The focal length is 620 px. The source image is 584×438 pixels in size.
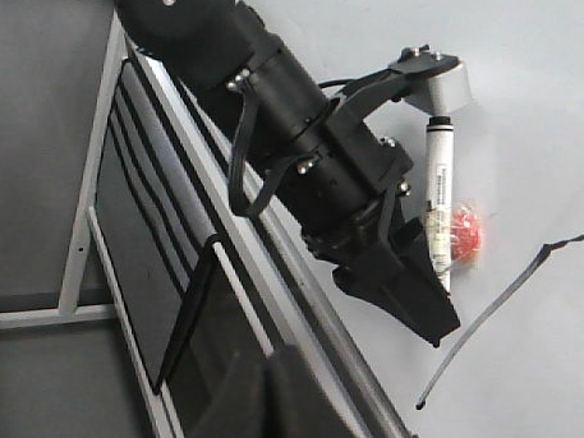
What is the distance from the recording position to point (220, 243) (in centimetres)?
66.2

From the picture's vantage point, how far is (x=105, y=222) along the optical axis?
1.006 meters

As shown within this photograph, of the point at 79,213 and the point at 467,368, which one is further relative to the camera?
the point at 79,213

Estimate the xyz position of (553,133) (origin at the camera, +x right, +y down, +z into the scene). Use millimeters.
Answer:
(132, -43, 324)

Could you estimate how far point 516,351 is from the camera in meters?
0.347

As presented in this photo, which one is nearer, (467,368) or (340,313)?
(467,368)

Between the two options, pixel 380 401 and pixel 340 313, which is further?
pixel 340 313

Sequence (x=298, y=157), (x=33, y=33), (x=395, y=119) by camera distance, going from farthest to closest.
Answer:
(x=33, y=33) > (x=395, y=119) > (x=298, y=157)

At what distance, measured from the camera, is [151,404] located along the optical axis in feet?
2.713

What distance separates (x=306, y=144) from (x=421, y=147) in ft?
0.382

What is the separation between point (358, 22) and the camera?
17.76 inches

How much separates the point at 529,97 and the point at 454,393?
0.592 ft

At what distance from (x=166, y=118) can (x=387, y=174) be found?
501mm

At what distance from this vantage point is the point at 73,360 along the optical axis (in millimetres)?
1281

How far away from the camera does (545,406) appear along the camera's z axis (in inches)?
13.16

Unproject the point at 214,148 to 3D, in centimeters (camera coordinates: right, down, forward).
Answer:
(-8.5, -7.6, 67.8)

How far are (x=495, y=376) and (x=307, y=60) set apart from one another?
0.923 ft

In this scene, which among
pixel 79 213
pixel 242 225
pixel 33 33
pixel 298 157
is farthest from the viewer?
pixel 79 213

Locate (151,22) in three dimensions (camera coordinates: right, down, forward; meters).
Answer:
(-0.065, -0.091, 0.290)

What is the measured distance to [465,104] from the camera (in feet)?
1.205

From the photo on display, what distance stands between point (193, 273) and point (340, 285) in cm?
38.2

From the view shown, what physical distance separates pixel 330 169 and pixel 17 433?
1049mm

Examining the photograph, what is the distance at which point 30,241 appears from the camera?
115.3cm
